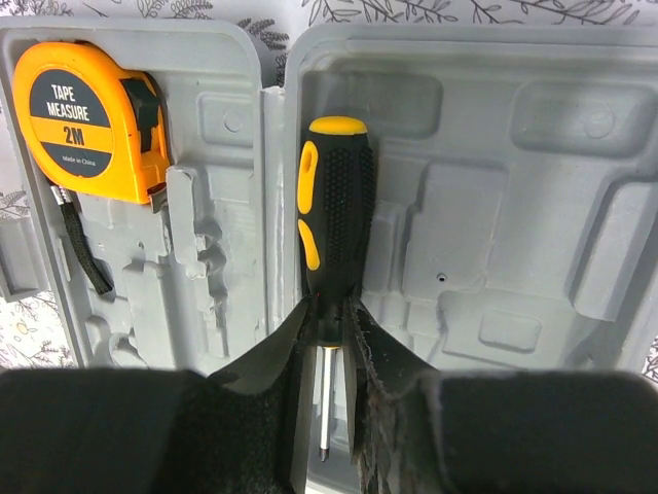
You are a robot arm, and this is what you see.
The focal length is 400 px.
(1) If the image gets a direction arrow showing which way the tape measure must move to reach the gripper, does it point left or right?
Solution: Right
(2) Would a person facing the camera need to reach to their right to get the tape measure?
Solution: Yes
